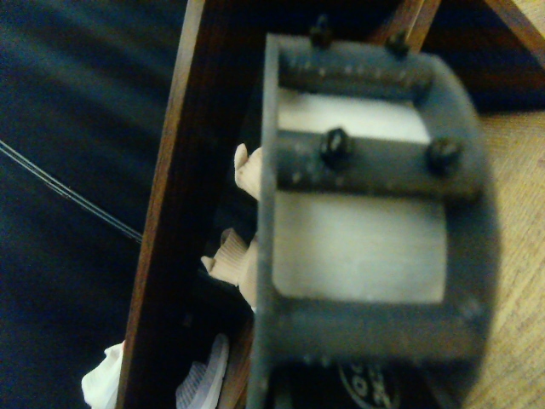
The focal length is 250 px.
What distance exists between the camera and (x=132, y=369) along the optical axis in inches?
10.28

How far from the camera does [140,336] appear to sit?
247 millimetres

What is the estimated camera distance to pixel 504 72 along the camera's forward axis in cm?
16.5

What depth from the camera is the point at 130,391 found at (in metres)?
0.274

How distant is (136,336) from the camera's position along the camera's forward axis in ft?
0.806

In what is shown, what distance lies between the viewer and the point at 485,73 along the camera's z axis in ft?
0.579

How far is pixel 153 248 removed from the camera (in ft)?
0.680

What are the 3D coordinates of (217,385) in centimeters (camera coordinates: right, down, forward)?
(-4.8, 25.7, 31.5)

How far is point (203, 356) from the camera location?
1.164ft

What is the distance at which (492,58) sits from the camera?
16.1 centimetres
